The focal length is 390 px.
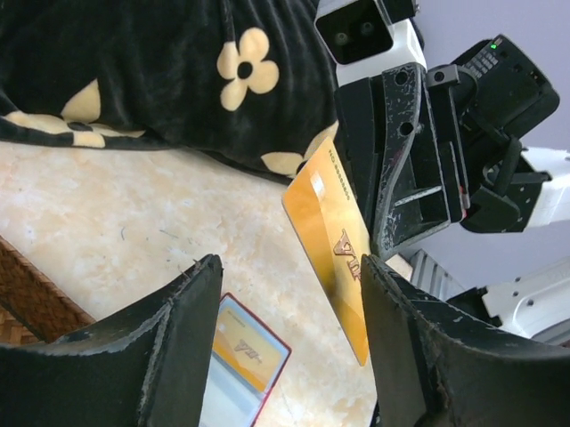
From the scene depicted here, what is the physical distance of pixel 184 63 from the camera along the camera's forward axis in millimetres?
480

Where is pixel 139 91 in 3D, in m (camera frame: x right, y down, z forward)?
(-0.180, -0.151, 0.474)

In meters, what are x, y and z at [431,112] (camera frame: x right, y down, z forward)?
(0.088, -0.061, 0.230)

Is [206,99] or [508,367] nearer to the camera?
[508,367]

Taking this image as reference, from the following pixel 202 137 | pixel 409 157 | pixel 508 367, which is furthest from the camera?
pixel 202 137

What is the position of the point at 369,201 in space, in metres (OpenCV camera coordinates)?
(0.044, -0.006, 0.200)

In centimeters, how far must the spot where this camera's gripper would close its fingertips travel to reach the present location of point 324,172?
3.9

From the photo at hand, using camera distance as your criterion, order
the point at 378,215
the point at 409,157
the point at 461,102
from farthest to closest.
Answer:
the point at 461,102
the point at 409,157
the point at 378,215

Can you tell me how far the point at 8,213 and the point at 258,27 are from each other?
0.373 m

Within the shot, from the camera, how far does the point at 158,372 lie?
0.077m

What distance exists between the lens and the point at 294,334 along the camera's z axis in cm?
47.8

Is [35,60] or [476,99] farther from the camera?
[35,60]

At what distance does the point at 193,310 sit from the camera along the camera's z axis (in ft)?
0.342

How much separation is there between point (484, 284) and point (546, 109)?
618mm

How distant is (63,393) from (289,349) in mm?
430

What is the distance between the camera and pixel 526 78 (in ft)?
0.868

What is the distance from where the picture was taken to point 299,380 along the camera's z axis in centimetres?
43.8

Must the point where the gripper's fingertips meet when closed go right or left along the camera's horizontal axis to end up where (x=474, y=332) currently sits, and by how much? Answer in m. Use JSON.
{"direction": "right", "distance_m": 0.036}

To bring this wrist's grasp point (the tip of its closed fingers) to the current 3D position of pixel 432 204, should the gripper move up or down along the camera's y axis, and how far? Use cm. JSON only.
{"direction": "up", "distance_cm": 2.5}

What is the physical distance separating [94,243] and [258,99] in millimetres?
292

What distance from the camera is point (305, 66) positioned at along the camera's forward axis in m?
0.556

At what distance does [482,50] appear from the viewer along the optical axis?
0.920 ft

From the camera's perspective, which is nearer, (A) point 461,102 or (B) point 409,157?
(B) point 409,157

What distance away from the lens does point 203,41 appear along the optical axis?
0.479 meters

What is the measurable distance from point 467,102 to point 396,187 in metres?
0.120

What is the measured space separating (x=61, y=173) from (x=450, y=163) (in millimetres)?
409

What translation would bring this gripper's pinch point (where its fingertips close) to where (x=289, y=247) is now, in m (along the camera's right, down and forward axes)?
(0.004, 0.033, 0.434)
